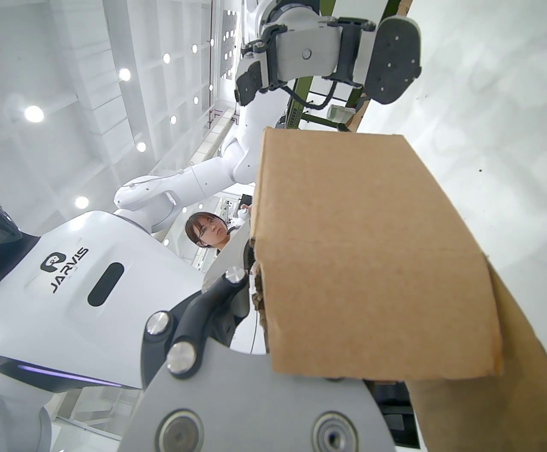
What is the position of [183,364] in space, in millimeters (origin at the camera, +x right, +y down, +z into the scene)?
(-22, 39, 53)

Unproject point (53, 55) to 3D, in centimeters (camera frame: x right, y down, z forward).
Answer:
(-354.0, -276.1, 297.9)

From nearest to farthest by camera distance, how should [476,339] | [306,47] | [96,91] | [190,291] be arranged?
[476,339] < [306,47] < [190,291] < [96,91]

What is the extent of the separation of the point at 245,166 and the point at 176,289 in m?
0.285

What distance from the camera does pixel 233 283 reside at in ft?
0.258

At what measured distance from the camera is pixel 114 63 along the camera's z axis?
384.6 centimetres

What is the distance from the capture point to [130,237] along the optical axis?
365mm

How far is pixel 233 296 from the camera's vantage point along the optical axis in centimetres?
7.7

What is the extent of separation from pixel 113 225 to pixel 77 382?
248 mm

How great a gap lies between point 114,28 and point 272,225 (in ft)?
19.326

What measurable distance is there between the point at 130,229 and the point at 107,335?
0.594 ft

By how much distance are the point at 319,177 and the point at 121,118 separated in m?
5.664

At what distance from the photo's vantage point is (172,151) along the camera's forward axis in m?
5.741

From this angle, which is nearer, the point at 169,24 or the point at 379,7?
the point at 379,7

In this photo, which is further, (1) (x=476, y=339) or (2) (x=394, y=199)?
(2) (x=394, y=199)

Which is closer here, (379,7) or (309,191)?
(309,191)

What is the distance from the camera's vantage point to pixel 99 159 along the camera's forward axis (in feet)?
13.675

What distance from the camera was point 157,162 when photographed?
540.2 centimetres

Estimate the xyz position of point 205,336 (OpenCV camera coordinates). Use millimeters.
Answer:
(-19, 37, 63)

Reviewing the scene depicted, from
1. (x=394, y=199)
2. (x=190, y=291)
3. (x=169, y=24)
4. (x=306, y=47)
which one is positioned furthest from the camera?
(x=169, y=24)

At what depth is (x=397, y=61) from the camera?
13.7 centimetres

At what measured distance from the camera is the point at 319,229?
2.48 inches

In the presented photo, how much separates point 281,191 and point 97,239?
375 millimetres
